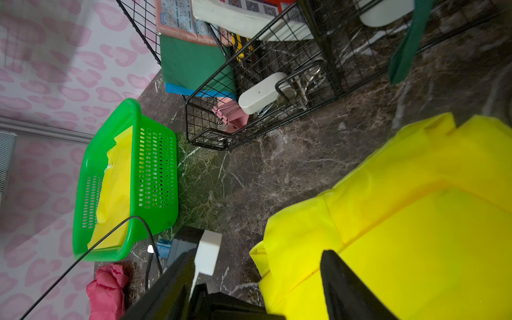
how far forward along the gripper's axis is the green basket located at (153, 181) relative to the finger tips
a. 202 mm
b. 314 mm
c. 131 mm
a
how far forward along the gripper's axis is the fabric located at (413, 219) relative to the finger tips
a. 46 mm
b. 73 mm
a
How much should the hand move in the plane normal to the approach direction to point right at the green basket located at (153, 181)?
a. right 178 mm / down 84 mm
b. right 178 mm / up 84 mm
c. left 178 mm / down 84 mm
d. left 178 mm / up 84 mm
c
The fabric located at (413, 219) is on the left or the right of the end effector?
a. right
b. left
a
